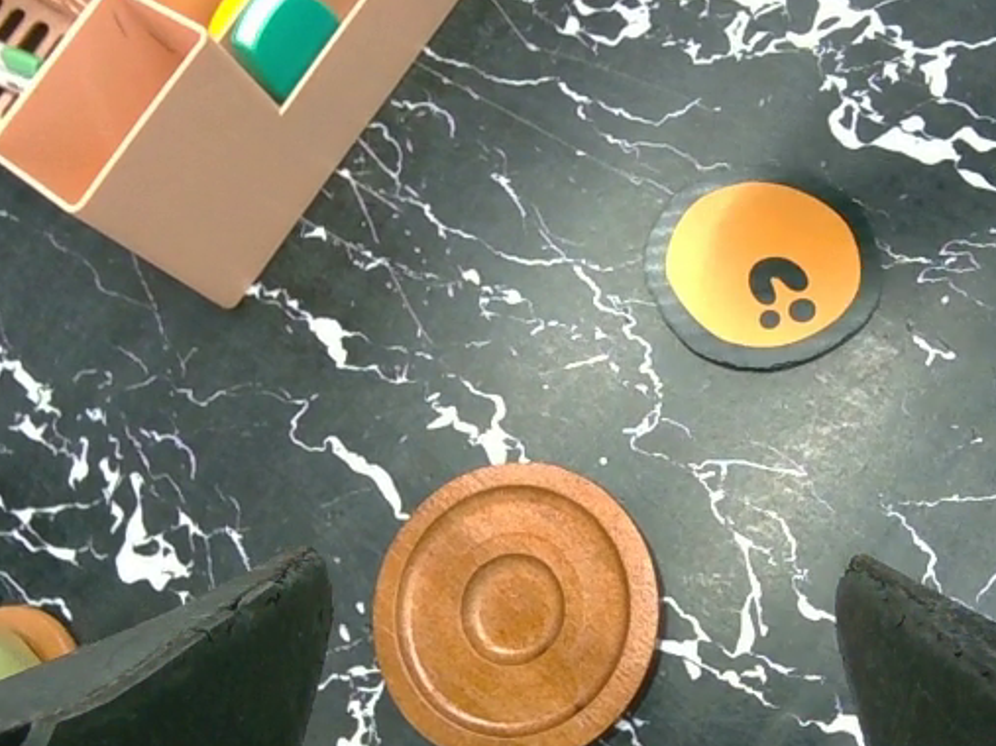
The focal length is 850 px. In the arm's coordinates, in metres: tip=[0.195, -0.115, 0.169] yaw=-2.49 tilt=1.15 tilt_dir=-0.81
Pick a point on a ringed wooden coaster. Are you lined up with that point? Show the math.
Ringed wooden coaster: pixel (517, 611)
Spot straight below the gripper: (693, 629)
Gap right in the picture ≈ -0.064 m
Gap up in the picture ≈ 0.007 m
Picture right, in the arm's axes = (cos(yaw), sin(yaw)) = (cos(-2.49), sin(-2.49)) = (-0.795, -0.606)
Picture up, in the arm's axes = (-sin(yaw), cos(yaw)) = (0.606, -0.795)
Move = gap right × picture right + gap up × picture up = -0.064 × (-0.795, -0.606) + 0.007 × (0.606, -0.795) = (0.055, 0.033) m
New position = tip + move = (0.195, -0.115) + (0.055, 0.033) = (0.250, -0.082) m
Length of the move = √(0.055² + 0.033²) = 0.064 m
Lined up (within 0.02 m)? 0.064 ≥ 0.02, so no
